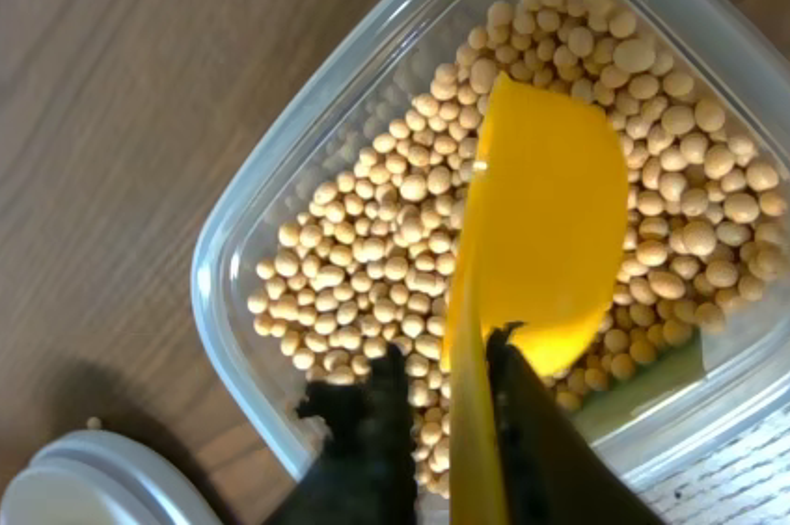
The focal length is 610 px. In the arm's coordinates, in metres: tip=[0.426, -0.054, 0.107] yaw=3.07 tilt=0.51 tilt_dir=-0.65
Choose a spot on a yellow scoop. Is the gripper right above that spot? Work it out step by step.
Yellow scoop: at (543, 218)
Going straight down, the gripper lands at: (581, 241)
Offset right in the picture: about 0.008 m (as if seen from straight overhead; perspective puts the point's pixel left of the landing spot)
Offset up in the picture: about 0.025 m
Picture right, in the arm's axes = (cos(yaw), sin(yaw)) = (cos(3.07), sin(3.07)) = (-0.997, 0.072)
Picture up, in the arm's axes = (-sin(yaw), cos(yaw)) = (-0.072, -0.997)
Move = offset right * picture right + offset up * picture up = 0.008 * (-0.997, 0.072) + 0.025 * (-0.072, -0.997) = (-0.010, -0.024) m
Target = tip + move = (0.426, -0.054) + (-0.010, -0.024) = (0.416, -0.078) m
Distance to move = sqrt((-0.010)^2 + (-0.024)^2) = 0.026 m
Lined up (within 0.02 m)? 0.026 >= 0.02, so no
